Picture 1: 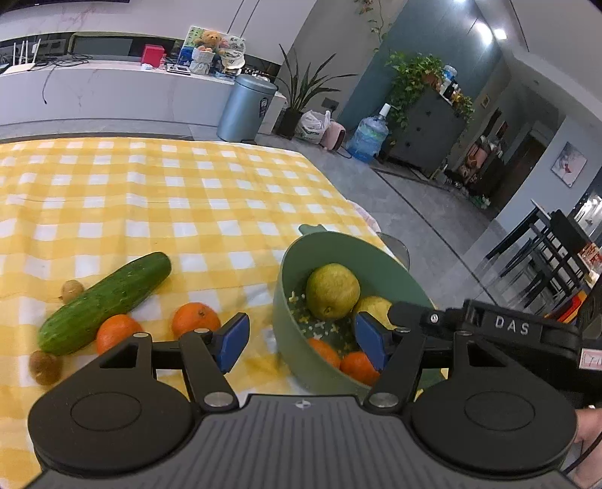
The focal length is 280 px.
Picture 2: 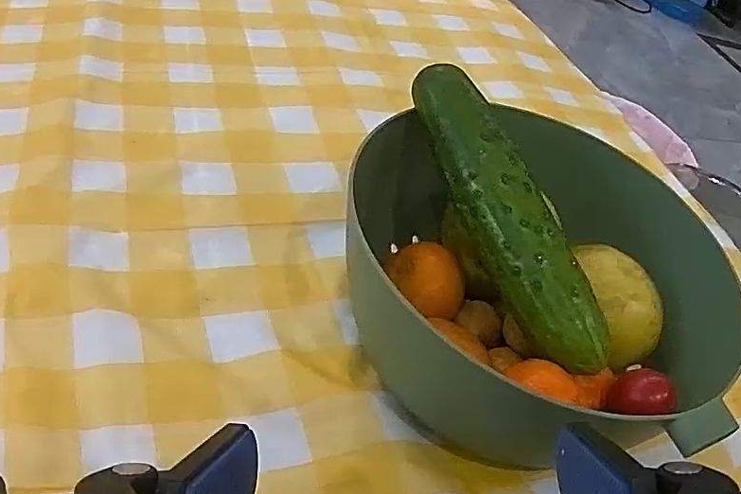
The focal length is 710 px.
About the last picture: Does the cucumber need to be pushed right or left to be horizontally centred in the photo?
left
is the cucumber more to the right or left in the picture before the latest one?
left
